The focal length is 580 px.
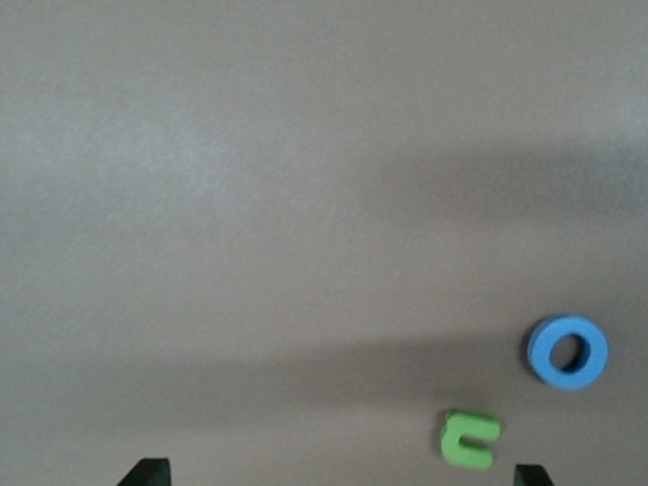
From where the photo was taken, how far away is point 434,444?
0.26 m

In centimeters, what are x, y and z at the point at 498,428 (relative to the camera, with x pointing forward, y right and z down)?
(25.0, 7.8, 8.3)

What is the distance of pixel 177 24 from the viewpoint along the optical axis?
249 mm

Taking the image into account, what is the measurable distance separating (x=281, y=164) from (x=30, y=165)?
0.353 ft

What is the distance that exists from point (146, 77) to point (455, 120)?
0.427 feet

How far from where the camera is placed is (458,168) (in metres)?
0.24

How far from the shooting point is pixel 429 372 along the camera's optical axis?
25.6 centimetres

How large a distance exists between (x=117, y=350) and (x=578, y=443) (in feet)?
0.70

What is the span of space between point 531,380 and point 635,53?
0.15m

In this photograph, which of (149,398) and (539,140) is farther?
(149,398)

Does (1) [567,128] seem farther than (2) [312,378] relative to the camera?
No

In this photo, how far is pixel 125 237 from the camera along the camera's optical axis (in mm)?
262

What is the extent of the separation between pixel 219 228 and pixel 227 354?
0.186 ft

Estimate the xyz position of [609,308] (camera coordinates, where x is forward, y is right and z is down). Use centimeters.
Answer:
(24.5, 12.6, 2.9)

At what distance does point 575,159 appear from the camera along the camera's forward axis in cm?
24.0

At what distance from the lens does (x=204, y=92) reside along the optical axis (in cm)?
25.1

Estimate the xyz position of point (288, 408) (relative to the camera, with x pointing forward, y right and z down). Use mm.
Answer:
(265, -16, 76)

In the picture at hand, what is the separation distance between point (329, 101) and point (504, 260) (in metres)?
0.10

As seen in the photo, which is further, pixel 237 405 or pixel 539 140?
pixel 237 405

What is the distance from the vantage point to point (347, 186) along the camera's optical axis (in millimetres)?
250

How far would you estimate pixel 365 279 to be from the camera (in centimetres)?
25.4
